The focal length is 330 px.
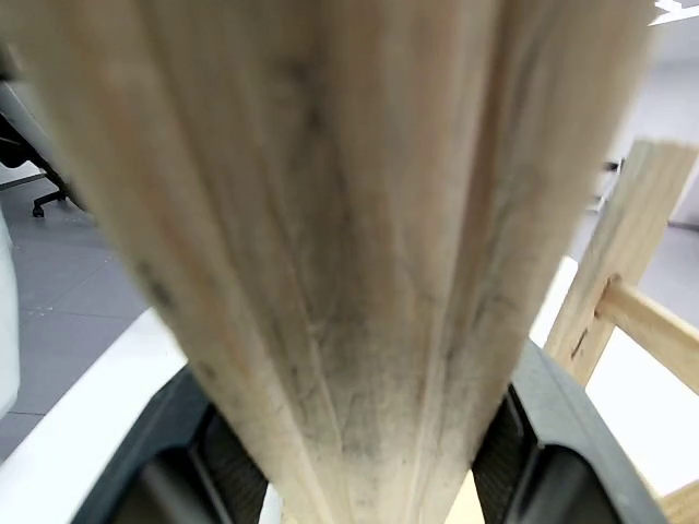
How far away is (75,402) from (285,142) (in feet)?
1.028

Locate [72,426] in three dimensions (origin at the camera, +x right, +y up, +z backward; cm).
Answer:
(-20.4, -10.5, -23.3)

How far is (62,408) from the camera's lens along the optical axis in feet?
0.798

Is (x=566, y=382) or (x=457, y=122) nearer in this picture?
(x=457, y=122)

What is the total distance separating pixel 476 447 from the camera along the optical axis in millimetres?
66

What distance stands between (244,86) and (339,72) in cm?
1.1

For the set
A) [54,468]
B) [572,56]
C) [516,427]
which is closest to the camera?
[572,56]

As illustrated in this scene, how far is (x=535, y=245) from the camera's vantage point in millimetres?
48

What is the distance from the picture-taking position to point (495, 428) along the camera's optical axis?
0.062 meters

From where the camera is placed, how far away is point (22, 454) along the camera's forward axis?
0.209m

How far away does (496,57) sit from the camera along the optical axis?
0.124 ft

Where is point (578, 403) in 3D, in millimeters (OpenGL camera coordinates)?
(40, -23, -60)

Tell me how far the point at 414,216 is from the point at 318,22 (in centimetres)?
2.4

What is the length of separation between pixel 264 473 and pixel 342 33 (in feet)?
0.253

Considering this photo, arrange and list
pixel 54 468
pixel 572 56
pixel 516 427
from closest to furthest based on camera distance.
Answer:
pixel 572 56, pixel 516 427, pixel 54 468

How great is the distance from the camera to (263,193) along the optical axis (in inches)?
1.68

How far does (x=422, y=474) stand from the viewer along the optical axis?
68 millimetres

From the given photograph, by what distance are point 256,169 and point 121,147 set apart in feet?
0.051

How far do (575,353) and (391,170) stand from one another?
20.2 centimetres

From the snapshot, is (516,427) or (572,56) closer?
(572,56)

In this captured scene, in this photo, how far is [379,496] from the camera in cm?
7.0

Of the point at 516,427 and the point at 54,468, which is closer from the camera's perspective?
the point at 516,427

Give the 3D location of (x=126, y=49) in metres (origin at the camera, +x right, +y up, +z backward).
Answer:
(-0.025, 0.024, -0.035)
